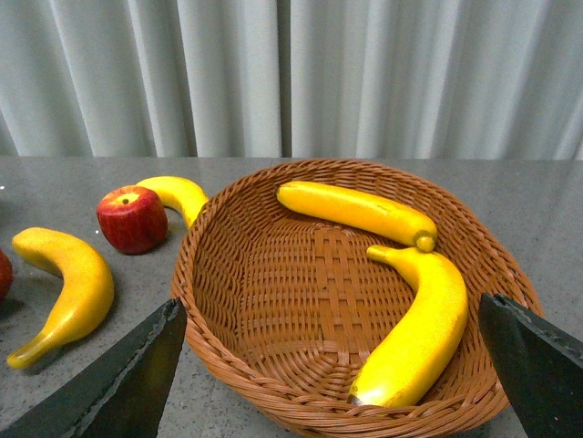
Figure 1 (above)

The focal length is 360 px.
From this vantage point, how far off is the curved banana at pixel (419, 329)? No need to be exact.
235 mm from the camera.
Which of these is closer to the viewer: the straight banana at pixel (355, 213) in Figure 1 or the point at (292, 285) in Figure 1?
It looks like the point at (292, 285) in Figure 1 is nearer.
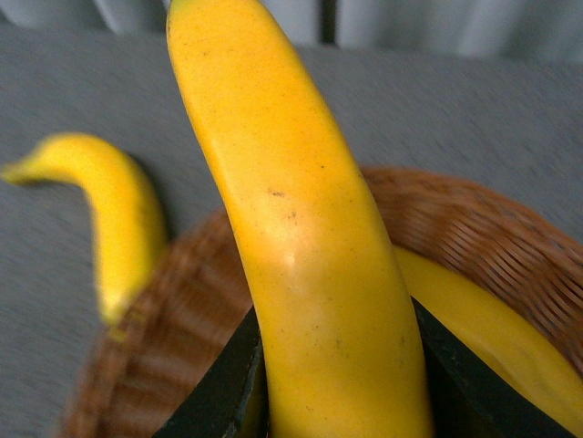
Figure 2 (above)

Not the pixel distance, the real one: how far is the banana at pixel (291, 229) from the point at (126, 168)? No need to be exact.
Around 216 mm, point to point.
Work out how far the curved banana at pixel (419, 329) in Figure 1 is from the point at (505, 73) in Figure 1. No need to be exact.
It's about 541 mm.
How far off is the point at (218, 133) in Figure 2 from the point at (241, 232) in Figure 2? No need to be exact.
That's roughly 23 mm.
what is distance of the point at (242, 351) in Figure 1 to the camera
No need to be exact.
Depth: 266 mm.
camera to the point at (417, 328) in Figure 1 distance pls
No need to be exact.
237 mm.
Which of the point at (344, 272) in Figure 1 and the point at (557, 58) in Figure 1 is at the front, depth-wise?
It's the point at (344, 272) in Figure 1.
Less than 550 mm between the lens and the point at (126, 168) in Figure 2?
yes
